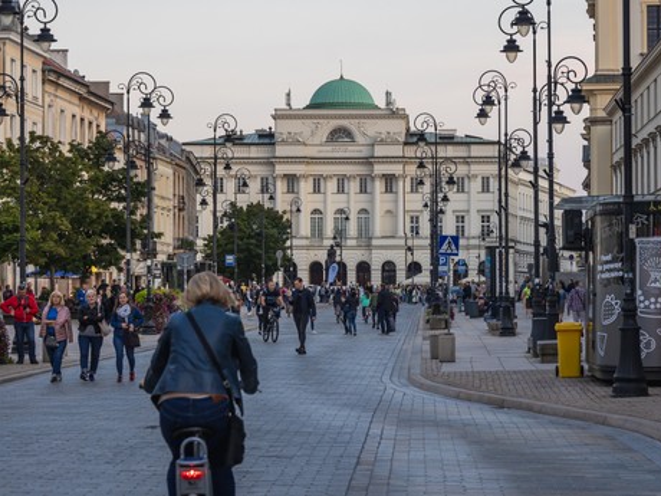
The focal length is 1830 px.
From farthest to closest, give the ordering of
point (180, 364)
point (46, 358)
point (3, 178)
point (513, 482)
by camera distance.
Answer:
point (3, 178), point (46, 358), point (513, 482), point (180, 364)

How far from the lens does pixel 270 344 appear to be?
48270mm

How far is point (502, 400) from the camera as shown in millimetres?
23769

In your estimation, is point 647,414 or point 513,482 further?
point 647,414

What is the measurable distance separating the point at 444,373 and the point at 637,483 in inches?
657

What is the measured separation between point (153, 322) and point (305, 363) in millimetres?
18722

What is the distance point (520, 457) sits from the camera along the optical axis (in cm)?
1645

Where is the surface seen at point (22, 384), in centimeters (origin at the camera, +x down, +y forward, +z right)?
(218, 2921, -493)

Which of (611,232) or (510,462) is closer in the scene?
(510,462)

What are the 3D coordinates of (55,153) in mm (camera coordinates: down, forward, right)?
(-3862, 74348, -11207)

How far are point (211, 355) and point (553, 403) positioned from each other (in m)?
13.2

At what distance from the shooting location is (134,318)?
29959mm

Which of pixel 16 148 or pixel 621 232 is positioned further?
pixel 16 148

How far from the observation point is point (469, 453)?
16.9 meters

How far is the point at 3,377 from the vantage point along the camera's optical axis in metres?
30.1

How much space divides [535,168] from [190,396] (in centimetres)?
3978

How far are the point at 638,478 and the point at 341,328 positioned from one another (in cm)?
5231

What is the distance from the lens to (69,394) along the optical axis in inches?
1026

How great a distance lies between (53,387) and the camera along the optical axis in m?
28.1

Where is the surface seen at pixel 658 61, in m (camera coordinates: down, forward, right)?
(-7.86, 77.05, 13.82)

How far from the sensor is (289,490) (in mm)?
13771

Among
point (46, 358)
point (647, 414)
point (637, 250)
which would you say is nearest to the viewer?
point (647, 414)

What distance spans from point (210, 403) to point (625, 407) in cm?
1261
